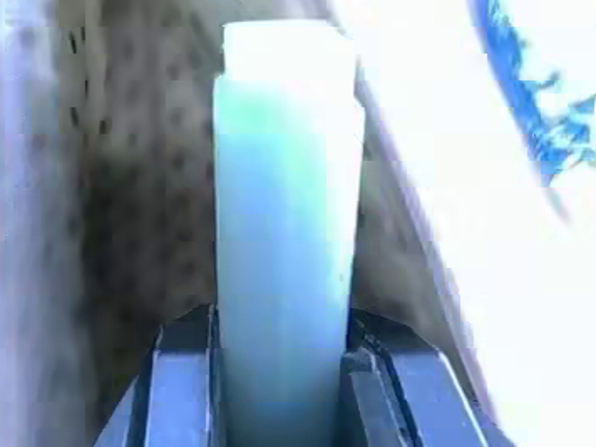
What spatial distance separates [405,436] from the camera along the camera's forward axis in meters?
0.068

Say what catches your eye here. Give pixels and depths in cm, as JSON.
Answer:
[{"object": "pale green marker", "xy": [283, 285], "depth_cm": 7.3}]

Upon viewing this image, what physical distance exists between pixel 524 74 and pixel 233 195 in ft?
1.446

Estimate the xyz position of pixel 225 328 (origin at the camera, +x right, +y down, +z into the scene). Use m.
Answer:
(-0.009, 0.012, 0.076)

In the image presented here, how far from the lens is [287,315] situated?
0.073 metres

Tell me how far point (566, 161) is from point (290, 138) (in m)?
0.440

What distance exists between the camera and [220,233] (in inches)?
3.00

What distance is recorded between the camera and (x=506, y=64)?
46.3 centimetres

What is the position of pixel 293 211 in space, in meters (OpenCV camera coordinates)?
(-0.001, -0.001, 0.073)

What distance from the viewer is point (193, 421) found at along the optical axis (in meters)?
0.065

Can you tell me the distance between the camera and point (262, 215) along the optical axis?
0.073 meters

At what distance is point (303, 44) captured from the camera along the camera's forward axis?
76 mm

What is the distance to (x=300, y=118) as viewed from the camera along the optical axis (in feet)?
0.237

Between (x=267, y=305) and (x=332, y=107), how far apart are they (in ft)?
0.074

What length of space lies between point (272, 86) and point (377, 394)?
0.035m
